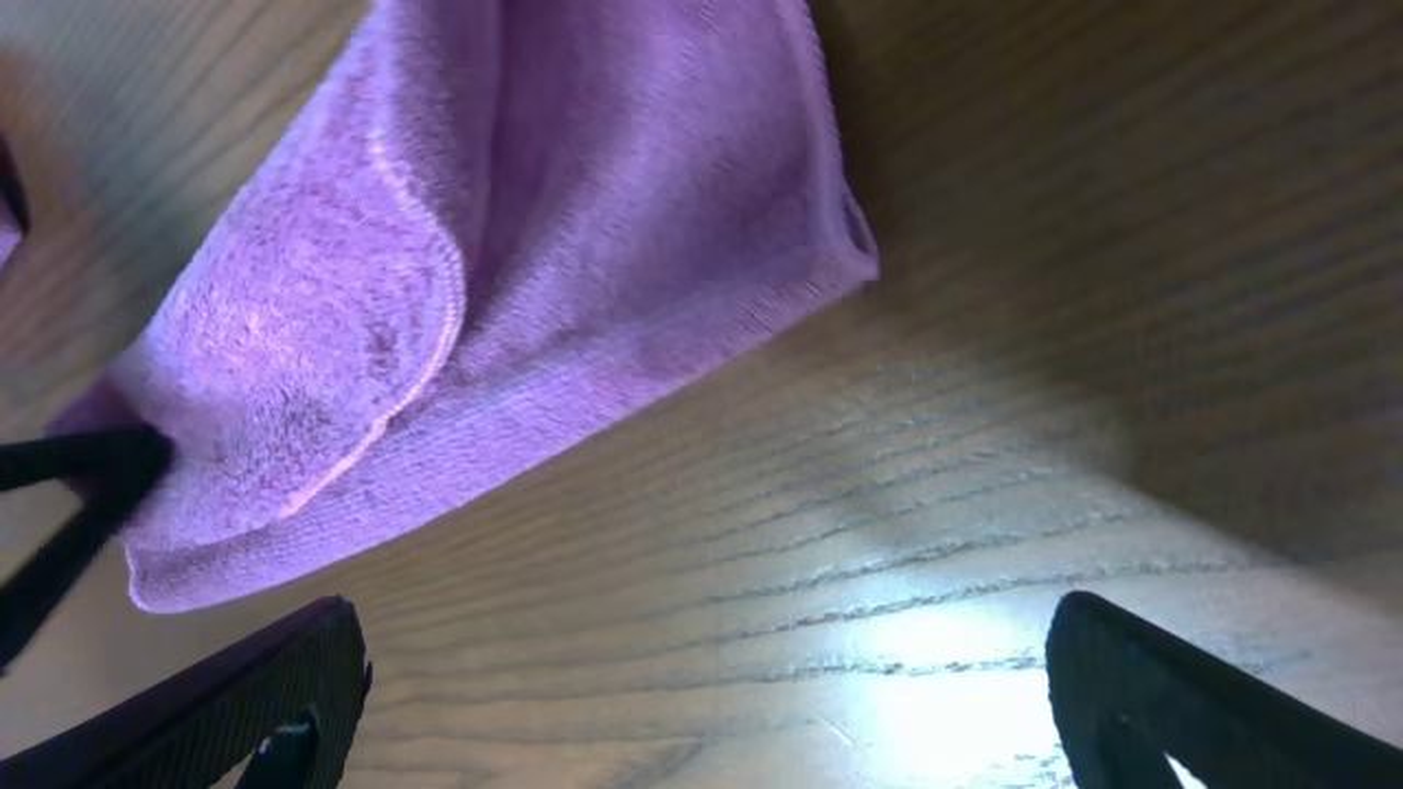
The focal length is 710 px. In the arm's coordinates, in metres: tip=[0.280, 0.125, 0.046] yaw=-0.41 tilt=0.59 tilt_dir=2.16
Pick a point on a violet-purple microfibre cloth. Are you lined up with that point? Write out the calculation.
Violet-purple microfibre cloth: at (542, 218)
Spot straight below the gripper: (836, 533)
Gap right in the image ≈ -0.065 m
Gap up in the image ≈ 0.065 m
Image right, in the arm's axes = (cos(yaw), sin(yaw)) = (cos(-0.41), sin(-0.41)) = (0.917, -0.399)
Image up, in the arm's axes = (-sin(yaw), cos(yaw)) = (0.399, 0.917)
Move = gap right · image right + gap up · image up = -0.065 · (0.917, -0.399) + 0.065 · (0.399, 0.917) = (-0.034, 0.086) m
Target = tip + move = (0.280, 0.125) + (-0.034, 0.086) = (0.246, 0.211) m
Distance to move = √((-0.034)² + 0.086²) = 0.092 m
Lined up (within 0.02 m)? 0.092 ≥ 0.02, so no
